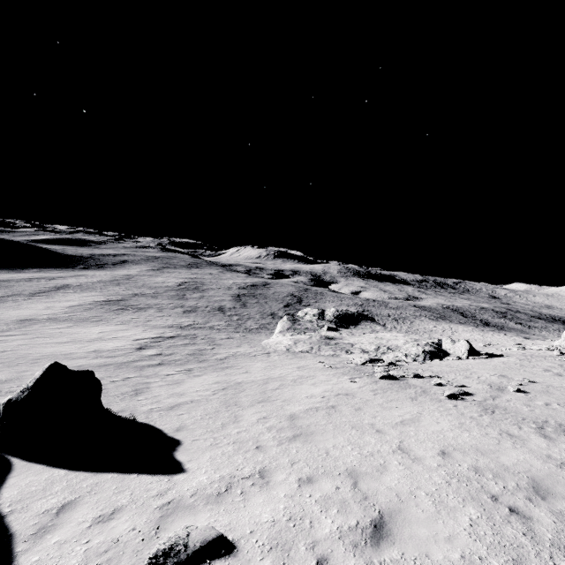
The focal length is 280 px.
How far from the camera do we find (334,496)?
19.8ft

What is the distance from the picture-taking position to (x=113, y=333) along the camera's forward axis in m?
33.8

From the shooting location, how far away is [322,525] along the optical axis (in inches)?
204

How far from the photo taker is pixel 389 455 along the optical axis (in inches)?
308

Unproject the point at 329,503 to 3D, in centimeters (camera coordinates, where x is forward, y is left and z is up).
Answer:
(580, -97, -454)

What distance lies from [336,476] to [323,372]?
1314cm

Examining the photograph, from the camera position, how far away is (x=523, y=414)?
11.1 meters

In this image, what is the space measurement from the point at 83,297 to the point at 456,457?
239 feet

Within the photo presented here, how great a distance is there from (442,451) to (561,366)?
2059 cm

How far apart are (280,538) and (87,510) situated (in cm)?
394

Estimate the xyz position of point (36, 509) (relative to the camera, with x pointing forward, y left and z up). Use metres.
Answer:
(5.70, 4.96, -4.59)

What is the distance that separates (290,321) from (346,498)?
41.1 m

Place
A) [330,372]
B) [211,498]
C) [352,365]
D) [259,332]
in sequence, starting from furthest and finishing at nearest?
[259,332] > [352,365] > [330,372] > [211,498]

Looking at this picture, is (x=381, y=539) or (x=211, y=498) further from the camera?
(x=211, y=498)

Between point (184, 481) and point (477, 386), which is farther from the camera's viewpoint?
point (477, 386)

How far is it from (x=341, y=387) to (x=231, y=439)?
8.10m

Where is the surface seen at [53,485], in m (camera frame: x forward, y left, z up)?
(6.50, 5.27, -4.68)

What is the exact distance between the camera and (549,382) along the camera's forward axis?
53.6ft

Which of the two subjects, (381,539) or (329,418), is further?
(329,418)

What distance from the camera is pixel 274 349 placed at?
32.5 meters

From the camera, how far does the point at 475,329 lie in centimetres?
6144

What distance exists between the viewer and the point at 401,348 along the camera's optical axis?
1213 inches

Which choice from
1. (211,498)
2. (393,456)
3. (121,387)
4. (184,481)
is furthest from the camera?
(121,387)
